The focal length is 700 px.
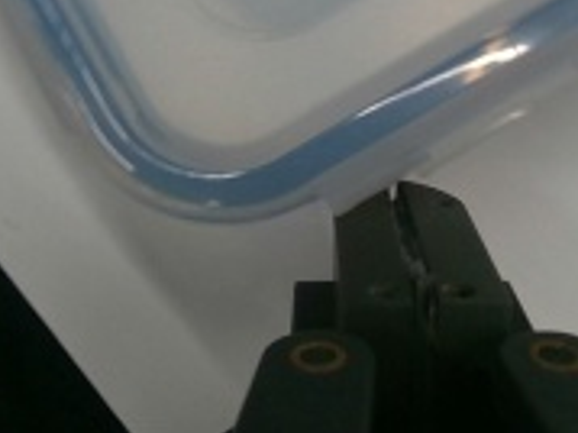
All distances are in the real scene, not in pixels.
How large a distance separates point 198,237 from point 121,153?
0.076 ft

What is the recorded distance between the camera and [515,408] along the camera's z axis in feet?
0.219

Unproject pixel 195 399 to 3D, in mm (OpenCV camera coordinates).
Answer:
(-19, 37, 144)

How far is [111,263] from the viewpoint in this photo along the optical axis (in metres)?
0.145

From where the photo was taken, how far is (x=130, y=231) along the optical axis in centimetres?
14.5

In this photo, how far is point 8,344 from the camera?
15.3 centimetres

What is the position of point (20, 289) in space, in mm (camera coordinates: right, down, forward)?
(-55, 15, 149)

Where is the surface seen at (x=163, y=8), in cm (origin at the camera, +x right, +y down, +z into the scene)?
(-2.6, -4.3, 14.7)

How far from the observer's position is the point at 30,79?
0.485 ft

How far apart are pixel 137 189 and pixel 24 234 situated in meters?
0.024

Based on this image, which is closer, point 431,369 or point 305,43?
point 431,369

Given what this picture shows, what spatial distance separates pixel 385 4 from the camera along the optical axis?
14.3 cm

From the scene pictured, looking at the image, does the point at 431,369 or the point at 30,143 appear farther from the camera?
the point at 30,143

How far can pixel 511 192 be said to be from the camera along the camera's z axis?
140mm

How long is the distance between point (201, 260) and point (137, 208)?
0.056 ft

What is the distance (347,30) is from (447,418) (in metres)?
0.088

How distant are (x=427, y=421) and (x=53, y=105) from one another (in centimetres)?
10.5

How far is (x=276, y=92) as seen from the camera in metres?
0.143

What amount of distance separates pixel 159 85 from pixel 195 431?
0.071 meters

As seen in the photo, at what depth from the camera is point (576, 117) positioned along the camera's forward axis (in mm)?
140
